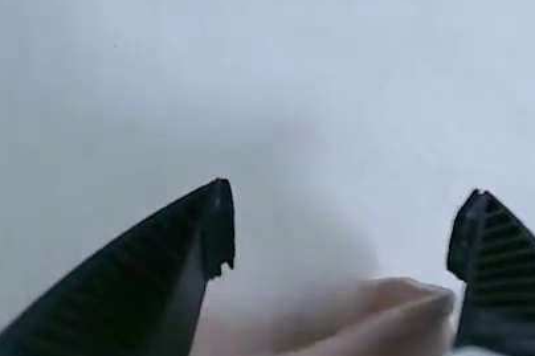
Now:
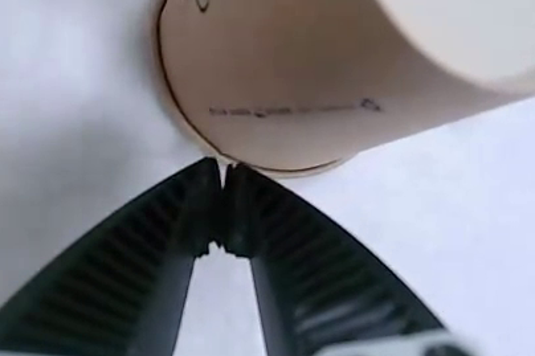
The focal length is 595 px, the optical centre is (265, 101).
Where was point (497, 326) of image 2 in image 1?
out of view
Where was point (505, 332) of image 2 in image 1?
out of view
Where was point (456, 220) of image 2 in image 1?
out of view
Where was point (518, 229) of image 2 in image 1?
out of view
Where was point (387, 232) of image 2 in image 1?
out of view
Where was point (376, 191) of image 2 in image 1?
out of view
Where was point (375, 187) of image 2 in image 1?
out of view
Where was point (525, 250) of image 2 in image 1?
out of view
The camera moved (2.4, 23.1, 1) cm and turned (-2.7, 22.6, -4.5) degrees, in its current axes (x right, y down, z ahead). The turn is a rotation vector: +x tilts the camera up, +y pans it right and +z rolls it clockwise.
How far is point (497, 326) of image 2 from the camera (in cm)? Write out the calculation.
In image 1: out of view, so can't triangulate
Depth ≈ 16.1 cm
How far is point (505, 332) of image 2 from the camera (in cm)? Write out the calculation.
In image 1: out of view, so can't triangulate
Depth ≈ 16.2 cm
